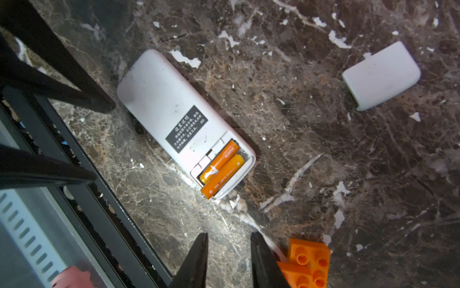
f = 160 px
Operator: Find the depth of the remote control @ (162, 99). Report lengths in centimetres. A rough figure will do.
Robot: Roughly 14 centimetres.
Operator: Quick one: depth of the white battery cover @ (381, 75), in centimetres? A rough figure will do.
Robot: Roughly 13 centimetres.
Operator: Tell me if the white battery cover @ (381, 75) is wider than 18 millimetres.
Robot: Yes.
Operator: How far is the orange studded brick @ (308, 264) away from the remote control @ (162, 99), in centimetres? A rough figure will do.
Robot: Roughly 18 centimetres.
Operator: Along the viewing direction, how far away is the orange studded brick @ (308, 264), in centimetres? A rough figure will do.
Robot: Roughly 13 centimetres.
